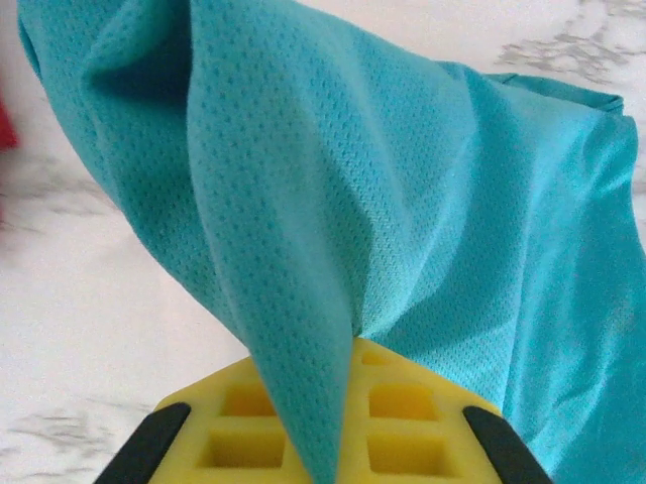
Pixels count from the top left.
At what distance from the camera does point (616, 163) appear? 188 mm
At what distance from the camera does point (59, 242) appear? 203 mm
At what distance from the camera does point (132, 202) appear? 65 mm
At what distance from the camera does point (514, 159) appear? 156 mm
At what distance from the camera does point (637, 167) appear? 197 mm
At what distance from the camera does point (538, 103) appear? 180 mm
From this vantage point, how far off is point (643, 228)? 195 mm
